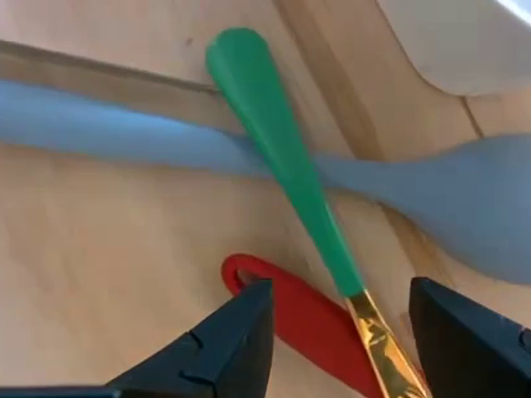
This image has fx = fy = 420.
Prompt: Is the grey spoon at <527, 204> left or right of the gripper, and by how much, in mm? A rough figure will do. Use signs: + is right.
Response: +69

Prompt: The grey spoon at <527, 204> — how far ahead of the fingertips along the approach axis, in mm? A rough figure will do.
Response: 52

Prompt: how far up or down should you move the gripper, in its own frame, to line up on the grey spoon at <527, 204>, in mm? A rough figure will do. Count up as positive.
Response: +9

